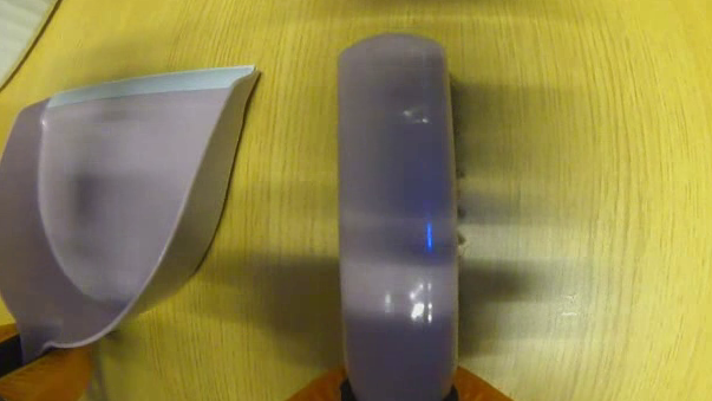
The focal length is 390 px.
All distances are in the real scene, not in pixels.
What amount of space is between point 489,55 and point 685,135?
0.332 feet

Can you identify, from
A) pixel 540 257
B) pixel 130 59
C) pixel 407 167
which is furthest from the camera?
pixel 130 59

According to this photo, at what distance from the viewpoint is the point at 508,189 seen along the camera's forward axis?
0.142m

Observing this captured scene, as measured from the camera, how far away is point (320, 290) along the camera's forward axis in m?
0.163

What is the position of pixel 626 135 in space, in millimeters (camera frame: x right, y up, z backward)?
(114, 33, -129)

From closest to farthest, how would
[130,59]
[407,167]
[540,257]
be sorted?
[407,167] → [540,257] → [130,59]

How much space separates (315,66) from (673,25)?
186mm

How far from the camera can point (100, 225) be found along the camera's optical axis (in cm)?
19.5

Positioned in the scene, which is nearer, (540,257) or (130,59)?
(540,257)

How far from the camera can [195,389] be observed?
7.23 inches

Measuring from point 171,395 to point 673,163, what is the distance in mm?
311

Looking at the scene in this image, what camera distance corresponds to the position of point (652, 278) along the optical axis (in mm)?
123

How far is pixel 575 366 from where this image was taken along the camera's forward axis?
0.431ft

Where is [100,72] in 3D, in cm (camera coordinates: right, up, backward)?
(-17.2, 9.8, -19.7)

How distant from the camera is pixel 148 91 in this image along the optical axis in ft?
0.614

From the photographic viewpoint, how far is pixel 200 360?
18.0 centimetres

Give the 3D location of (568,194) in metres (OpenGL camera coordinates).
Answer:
(0.085, 0.004, -0.135)

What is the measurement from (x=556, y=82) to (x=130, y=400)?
34.1 centimetres

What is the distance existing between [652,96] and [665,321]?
0.383 ft

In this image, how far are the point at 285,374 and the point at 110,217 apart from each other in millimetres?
144

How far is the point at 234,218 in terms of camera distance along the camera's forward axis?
0.563 ft

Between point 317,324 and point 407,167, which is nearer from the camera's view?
point 407,167
